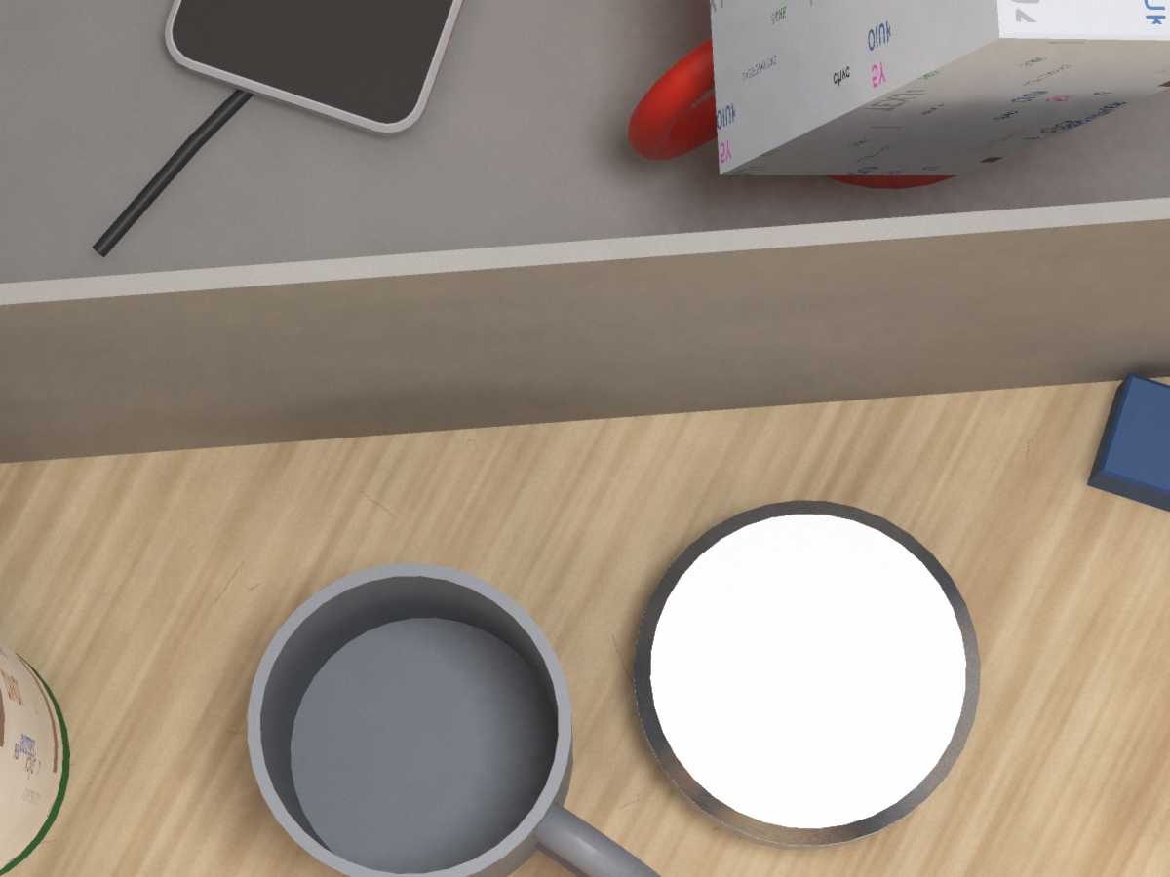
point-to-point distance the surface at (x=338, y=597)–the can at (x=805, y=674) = 5 in
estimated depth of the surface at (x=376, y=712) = 41 in
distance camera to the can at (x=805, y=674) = 40 in
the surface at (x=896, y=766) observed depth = 40 in
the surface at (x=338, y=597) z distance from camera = 38 in
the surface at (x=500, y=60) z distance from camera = 42 in
